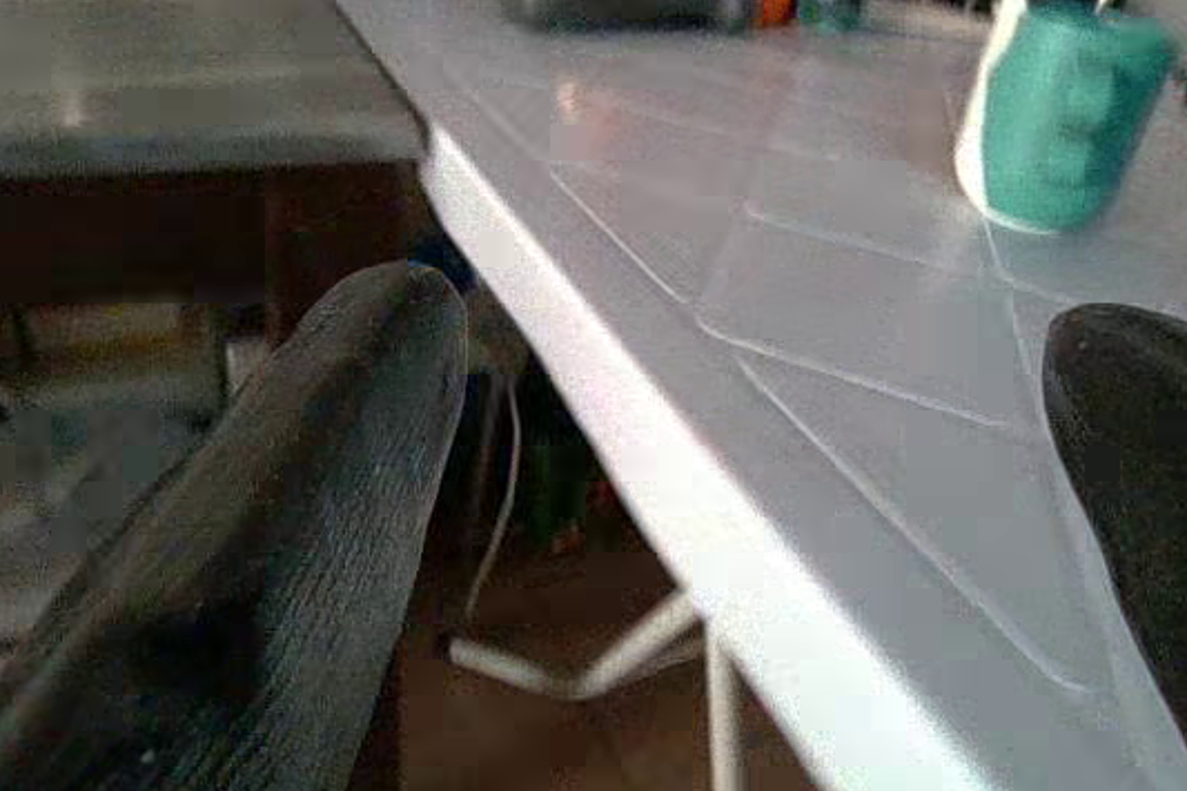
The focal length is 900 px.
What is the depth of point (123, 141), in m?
0.361
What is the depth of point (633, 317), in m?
0.293
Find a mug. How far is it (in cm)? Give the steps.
Pixel: (1072, 76)
Edges: (974, 91), (1135, 141)
Apparent size = √((1135 − 974)² + (141 − 91)²) = 169 px
Physical size ≈ 7.2 cm
Distance = focal length × physical size / apparent size = 900 × 7.2 / 169 = 38.3 cm
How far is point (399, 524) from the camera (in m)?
0.079
